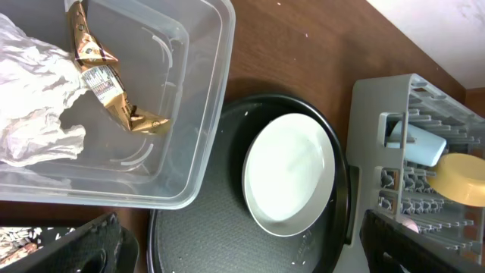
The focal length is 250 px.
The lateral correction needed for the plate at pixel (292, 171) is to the right.
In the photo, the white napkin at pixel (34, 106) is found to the left of the gripper.
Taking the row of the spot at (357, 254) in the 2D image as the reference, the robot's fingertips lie above it.
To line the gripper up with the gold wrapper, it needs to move 12 centimetres to the left.
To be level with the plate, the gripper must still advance 26 centimetres.
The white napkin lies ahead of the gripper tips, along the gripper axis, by 12 centimetres.
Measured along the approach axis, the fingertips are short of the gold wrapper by 15 centimetres.
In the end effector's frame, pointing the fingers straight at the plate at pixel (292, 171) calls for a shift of 8 centimetres to the right and 15 centimetres down.
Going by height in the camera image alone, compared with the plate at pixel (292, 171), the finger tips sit lower.
